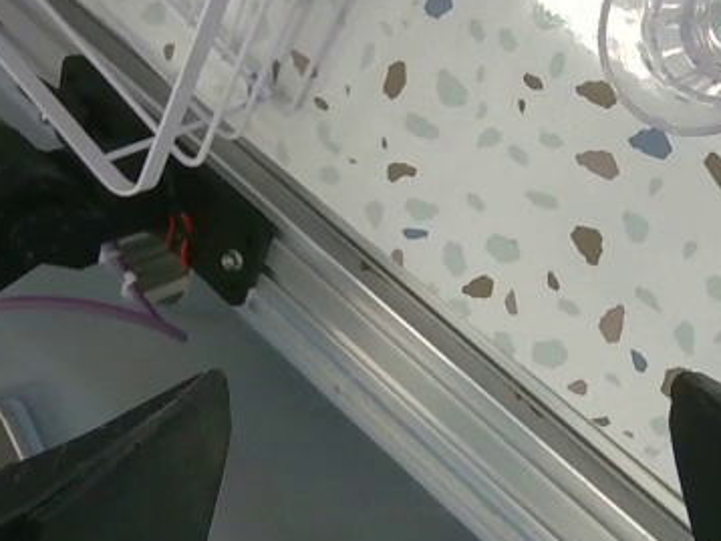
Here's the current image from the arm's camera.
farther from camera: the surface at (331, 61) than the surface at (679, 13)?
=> Yes
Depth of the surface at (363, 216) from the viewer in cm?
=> 44.6
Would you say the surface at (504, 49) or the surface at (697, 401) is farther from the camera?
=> surface at (504, 49)
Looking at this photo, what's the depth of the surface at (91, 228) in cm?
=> 46.7
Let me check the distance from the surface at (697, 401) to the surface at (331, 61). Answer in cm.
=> 33.6
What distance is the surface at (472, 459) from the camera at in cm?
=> 44.7
